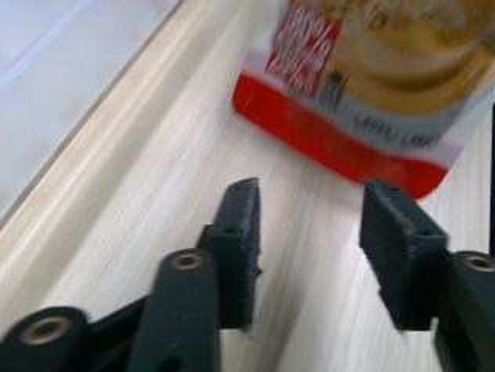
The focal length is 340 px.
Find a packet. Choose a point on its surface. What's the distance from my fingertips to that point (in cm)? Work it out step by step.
Where the fingertips would meet: at (311, 208), depth ≈ 11.4 cm
Packet: at (373, 71), depth ≈ 13.0 cm
Forward = object depth - fingertip depth = 13.0 - 11.4 = 1.6 cm
Right of the fingertips ≈ 2.5 cm
Down from the fingertips ≈ -5.1 cm
Total distance = √(forward² + right² + down²) = √(1.6² + 2.5² + (-5.1)²) = 5.9 cm
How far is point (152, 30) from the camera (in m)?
0.18
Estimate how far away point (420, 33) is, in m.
0.12
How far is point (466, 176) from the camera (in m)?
0.17
